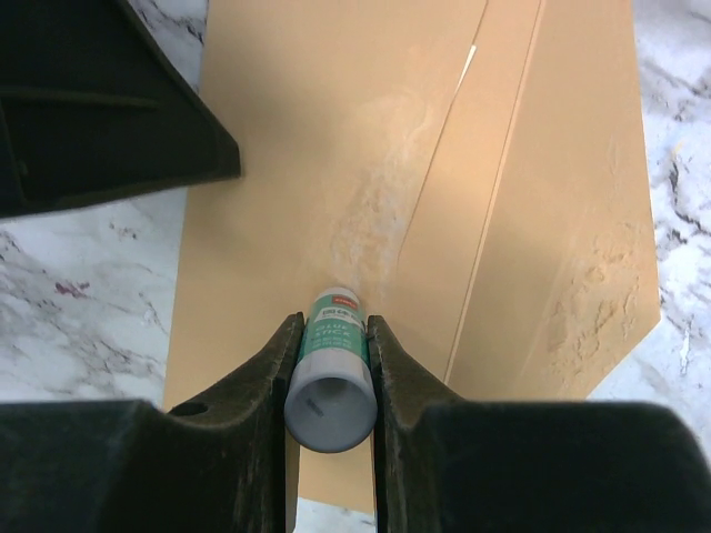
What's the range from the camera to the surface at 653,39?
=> 14.4 cm
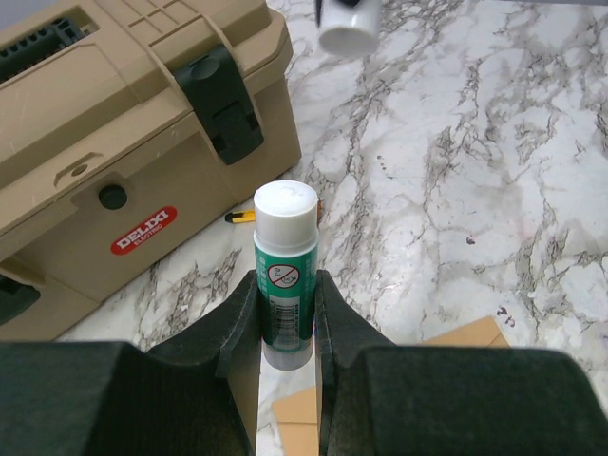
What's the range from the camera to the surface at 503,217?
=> 40.1 cm
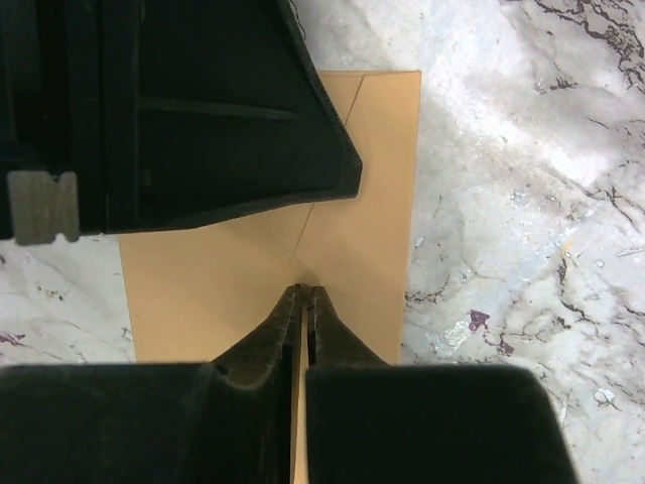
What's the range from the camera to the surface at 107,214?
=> 6.7 cm
